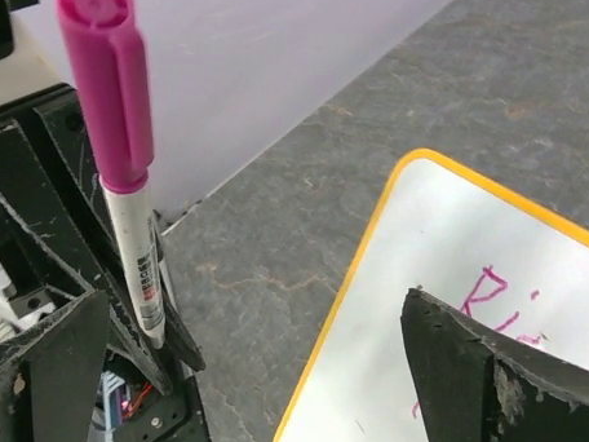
**Is the gap between the camera and the surface at <548, 92> smaller than 0.4 m?**
no

**How far away from the viewer does the surface at <455, 326> sit? Reply in plain English.**
Around 0.109 m.

**Can you tell how far the surface at <283, 332> is from the camera? Reply in plain English.**
It's about 0.512 m away.

